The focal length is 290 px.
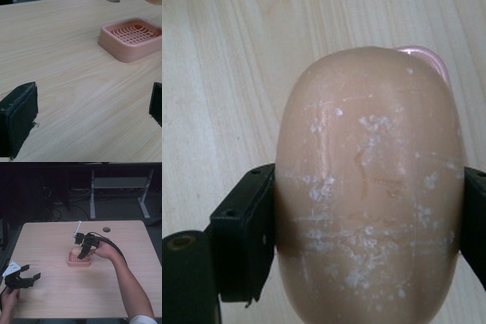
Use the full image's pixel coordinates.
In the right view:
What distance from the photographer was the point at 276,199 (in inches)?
3.25

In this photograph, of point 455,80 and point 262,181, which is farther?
point 455,80

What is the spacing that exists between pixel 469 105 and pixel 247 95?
15.1 centimetres

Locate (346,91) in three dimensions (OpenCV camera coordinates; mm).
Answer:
(6, -18, 72)

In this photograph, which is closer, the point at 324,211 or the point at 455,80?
the point at 324,211

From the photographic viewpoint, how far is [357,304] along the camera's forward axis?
0.230 feet

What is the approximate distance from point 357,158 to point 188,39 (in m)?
0.19

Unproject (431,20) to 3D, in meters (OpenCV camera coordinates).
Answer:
(0.075, -0.098, 0.200)

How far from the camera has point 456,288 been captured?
0.621ft

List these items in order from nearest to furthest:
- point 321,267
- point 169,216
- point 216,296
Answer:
point 216,296, point 321,267, point 169,216

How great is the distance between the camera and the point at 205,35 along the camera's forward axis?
0.20 meters

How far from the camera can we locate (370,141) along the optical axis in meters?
0.07

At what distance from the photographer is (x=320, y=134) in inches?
2.85

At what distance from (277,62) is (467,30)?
134 millimetres

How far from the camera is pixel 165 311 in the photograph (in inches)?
1.90

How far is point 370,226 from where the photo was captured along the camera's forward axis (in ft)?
0.23

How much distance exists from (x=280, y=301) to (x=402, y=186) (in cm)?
15.5
